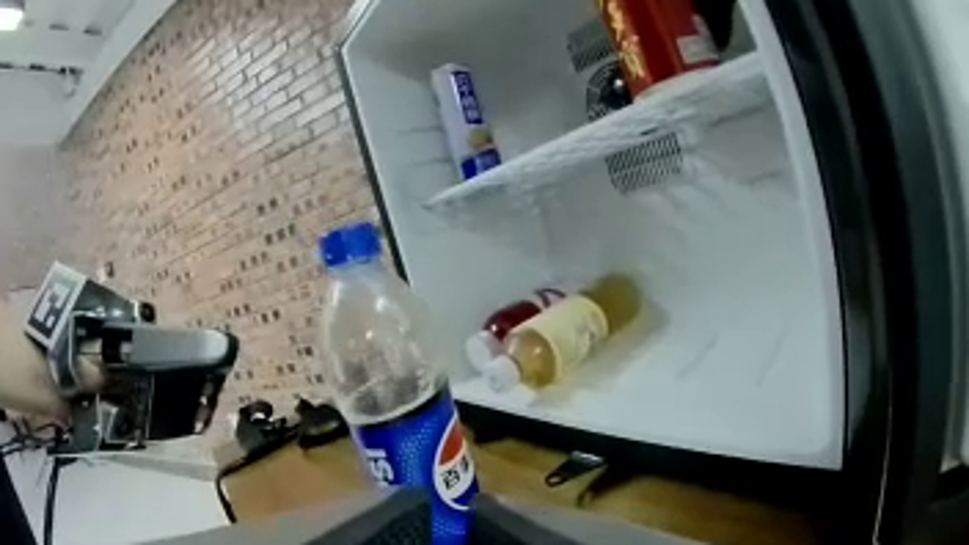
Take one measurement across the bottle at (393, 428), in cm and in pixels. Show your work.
True size ≈ 5.4 cm
Opposite edges: (357, 440), (454, 410)
Size in the image = √((454 − 357)² + (440 − 410)²) = 102 px
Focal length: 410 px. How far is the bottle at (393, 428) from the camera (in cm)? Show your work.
Depth = focal length × true size / size in the image = 410 × 5.4 / 102 = 21.7 cm
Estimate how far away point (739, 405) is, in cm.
27.8
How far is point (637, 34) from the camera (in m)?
0.246
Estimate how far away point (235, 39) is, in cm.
159.0
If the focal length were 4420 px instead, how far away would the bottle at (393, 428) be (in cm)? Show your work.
Depth = focal length × true size / size in the image = 4420 × 5.4 / 102 = 234.0 cm
